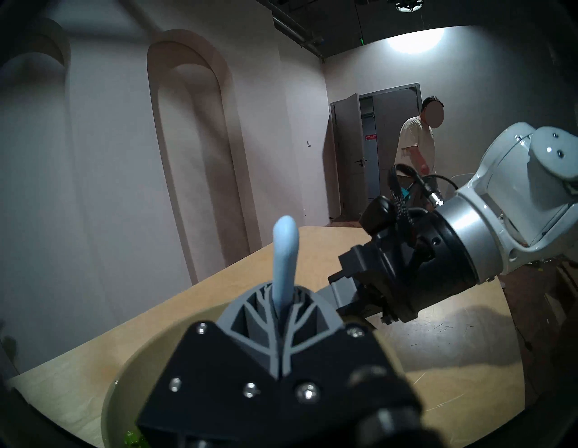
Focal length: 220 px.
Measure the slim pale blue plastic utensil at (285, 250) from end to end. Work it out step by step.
True span ≈ 4.6 cm
Edges: (284, 315), (286, 215)
Span in pixels = √((286 − 284)² + (315 − 215)²) = 100 px
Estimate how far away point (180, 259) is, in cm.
145.4
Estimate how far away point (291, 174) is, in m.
2.55
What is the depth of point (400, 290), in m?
0.16
